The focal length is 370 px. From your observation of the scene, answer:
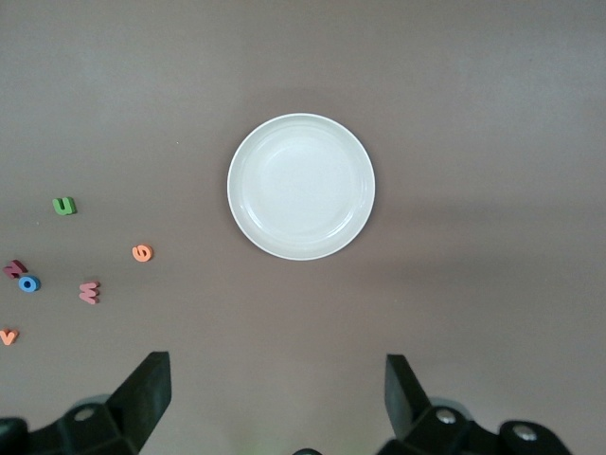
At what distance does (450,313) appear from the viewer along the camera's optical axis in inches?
22.40

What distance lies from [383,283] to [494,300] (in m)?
0.18

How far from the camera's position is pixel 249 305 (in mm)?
564

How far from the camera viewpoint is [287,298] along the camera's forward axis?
0.56 metres

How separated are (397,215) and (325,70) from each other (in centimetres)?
22.1

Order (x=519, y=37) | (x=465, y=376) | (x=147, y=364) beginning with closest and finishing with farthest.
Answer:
(x=147, y=364)
(x=519, y=37)
(x=465, y=376)

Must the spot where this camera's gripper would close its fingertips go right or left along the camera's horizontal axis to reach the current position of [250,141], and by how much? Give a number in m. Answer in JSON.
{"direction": "left", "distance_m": 0.061}

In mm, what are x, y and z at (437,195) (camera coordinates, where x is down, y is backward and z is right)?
(-47, -520, 188)

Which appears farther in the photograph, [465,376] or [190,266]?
[465,376]

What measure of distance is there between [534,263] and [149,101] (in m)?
0.60

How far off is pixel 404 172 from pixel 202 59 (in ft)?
1.01

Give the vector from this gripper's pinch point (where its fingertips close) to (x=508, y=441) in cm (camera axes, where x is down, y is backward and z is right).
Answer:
(-0.5, 7.0, 6.4)

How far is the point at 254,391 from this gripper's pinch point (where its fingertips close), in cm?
49.6

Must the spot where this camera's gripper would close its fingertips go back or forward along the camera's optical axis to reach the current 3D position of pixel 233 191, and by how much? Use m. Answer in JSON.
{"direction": "forward", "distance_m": 0.334}

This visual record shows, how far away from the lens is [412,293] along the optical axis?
56.0 cm

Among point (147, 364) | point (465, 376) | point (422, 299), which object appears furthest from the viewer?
point (465, 376)

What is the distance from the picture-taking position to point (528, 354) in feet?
1.93

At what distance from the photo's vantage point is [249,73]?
18.76 inches

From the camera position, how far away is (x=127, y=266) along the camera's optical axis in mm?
546

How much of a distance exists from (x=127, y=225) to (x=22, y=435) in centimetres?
46.5

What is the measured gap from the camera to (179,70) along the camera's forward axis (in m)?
0.47

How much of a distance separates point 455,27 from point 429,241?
0.29m

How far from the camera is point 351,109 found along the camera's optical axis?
1.605ft

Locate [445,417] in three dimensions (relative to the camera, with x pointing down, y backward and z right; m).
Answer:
(0.053, -0.103, 0.040)

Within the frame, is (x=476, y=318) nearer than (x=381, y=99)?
No

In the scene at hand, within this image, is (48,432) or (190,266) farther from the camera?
(190,266)

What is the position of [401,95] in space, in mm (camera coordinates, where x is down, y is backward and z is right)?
(-177, -485, 127)
